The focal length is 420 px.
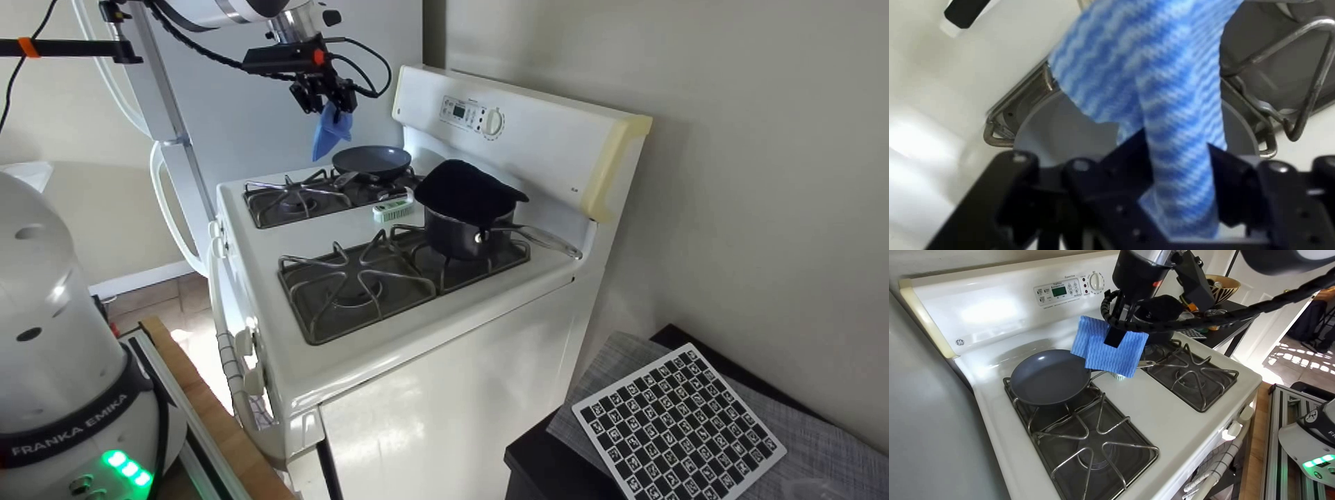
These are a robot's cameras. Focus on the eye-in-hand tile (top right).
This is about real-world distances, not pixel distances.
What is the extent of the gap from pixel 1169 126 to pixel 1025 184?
0.04m

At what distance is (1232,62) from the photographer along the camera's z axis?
38.1 centimetres

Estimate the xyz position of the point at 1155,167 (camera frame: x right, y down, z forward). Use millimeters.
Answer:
(13, 13, 127)

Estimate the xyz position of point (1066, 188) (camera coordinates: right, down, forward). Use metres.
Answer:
(-0.012, 0.017, 0.113)

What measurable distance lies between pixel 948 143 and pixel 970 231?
40.5cm

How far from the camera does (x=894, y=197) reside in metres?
0.50

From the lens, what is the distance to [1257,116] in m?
0.41

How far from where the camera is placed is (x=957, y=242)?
0.296ft

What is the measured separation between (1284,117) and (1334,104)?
0.148ft

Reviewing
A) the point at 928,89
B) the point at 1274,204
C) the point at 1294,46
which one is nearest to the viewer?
the point at 1274,204

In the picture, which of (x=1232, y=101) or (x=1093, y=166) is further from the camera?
(x=1232, y=101)

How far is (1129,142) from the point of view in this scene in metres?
0.14

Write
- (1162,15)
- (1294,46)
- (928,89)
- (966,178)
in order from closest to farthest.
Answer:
1. (1162,15)
2. (1294,46)
3. (928,89)
4. (966,178)

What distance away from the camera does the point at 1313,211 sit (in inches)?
3.94

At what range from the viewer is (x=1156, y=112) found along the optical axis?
4.93 inches

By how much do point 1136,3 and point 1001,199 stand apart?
0.225ft

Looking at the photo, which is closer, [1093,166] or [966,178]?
[1093,166]

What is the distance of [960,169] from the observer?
0.49 meters

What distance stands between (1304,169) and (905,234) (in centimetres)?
46.4

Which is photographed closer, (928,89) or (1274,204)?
(1274,204)

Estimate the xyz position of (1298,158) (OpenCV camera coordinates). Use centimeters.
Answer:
(19.1, 3.4, 45.3)

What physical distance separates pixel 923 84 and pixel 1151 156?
0.35 meters

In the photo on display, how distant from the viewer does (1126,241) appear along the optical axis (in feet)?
0.29
